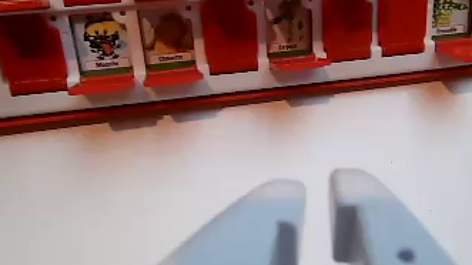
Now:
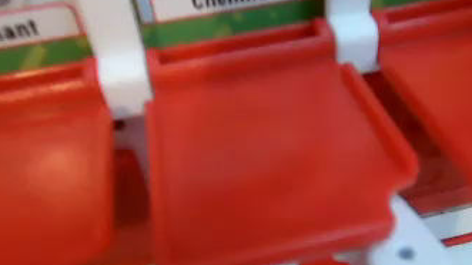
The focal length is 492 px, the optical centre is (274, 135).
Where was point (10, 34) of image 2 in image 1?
out of view
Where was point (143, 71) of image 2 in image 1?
out of view
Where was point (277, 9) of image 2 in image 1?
out of view
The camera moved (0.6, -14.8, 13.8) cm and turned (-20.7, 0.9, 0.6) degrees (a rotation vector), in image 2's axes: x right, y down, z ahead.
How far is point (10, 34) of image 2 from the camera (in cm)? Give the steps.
Same point in image 1: out of view, so can't triangulate
Estimated depth ≈ 6.4 cm
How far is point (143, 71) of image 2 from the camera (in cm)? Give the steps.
Same point in image 1: out of view, so can't triangulate
Estimated depth ≈ 6.3 cm
